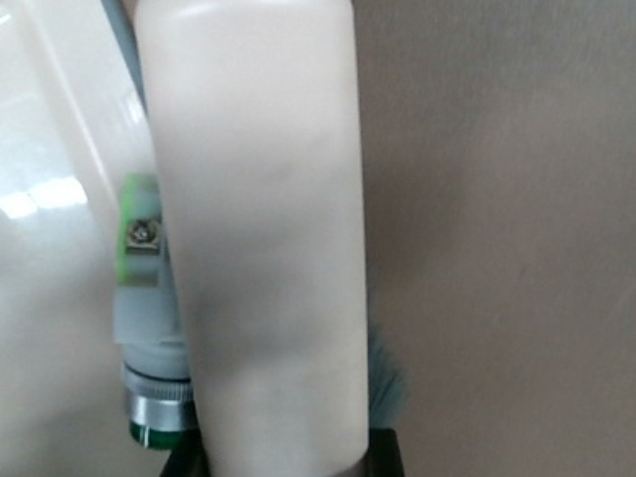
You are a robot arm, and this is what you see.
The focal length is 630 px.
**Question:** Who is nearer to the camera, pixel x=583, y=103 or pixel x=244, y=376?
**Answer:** Pixel x=244, y=376, it seems.

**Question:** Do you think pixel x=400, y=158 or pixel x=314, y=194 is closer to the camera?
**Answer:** It looks like pixel x=314, y=194 is nearer.

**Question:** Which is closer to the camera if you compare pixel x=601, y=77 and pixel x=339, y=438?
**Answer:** Pixel x=339, y=438.

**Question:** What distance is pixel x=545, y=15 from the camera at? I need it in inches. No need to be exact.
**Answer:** 6 inches or so.

